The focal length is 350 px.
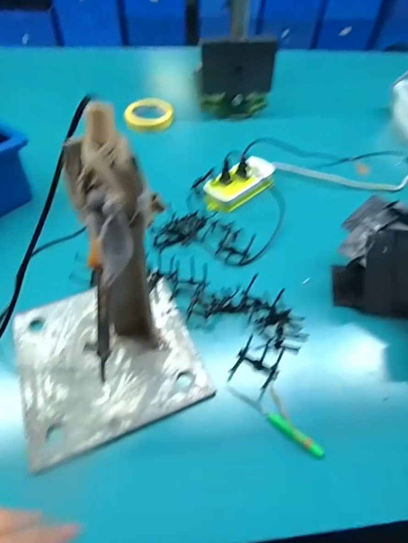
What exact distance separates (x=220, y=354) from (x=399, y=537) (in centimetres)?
63.2

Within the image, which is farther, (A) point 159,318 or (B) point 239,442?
(A) point 159,318

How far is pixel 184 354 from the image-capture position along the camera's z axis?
1.358 ft

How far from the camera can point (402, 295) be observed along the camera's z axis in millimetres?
300

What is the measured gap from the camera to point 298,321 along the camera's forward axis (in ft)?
1.46

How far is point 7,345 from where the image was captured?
0.43 m

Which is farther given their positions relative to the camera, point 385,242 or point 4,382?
point 4,382

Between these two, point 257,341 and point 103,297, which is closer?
point 103,297

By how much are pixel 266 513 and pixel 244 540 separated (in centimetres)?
3.4

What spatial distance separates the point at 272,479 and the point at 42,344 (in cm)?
30.5

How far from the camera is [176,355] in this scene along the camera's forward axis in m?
0.41

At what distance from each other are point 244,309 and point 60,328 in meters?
0.24

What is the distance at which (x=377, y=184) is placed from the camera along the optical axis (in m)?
0.66

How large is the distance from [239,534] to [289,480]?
0.08m

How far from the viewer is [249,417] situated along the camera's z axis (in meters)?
0.39

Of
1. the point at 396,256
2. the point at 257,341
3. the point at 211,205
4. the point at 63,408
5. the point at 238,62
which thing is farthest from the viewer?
the point at 238,62

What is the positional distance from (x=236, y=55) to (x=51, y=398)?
28.40 inches

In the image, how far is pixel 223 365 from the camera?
42.3 centimetres

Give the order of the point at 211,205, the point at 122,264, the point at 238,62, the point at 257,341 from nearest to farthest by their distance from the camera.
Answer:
1. the point at 122,264
2. the point at 257,341
3. the point at 211,205
4. the point at 238,62

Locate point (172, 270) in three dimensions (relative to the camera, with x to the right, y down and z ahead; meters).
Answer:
(-0.045, -0.002, 0.498)

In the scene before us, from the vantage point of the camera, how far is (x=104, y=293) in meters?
0.28

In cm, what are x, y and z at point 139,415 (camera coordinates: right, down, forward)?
(-6.9, 15.2, 36.7)

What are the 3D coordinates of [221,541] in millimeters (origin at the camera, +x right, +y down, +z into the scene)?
(18, 283, 363)
